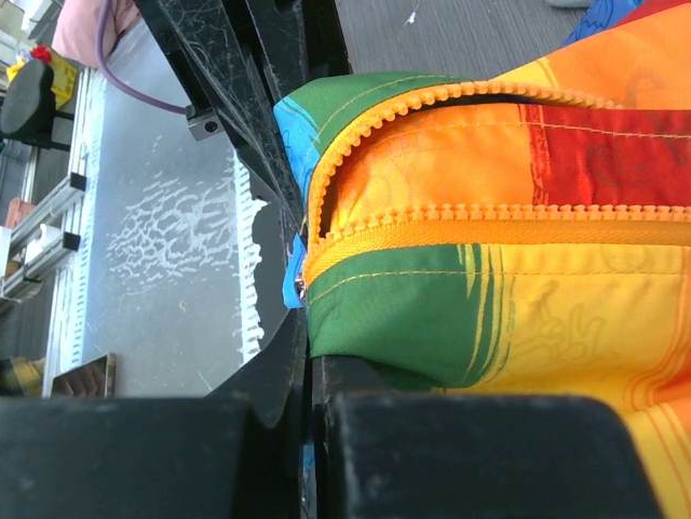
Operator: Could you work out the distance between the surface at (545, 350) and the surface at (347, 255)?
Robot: About 5.2 cm.
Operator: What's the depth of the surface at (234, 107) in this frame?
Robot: About 16.1 cm.
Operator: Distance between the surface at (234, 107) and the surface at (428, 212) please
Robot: About 8.8 cm.
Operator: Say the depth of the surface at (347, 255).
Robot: About 10.9 cm.
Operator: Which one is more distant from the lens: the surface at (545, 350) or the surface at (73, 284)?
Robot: The surface at (73, 284).
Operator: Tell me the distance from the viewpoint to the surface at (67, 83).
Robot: About 175.0 cm.
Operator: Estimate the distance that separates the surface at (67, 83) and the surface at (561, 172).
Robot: About 209.4 cm.
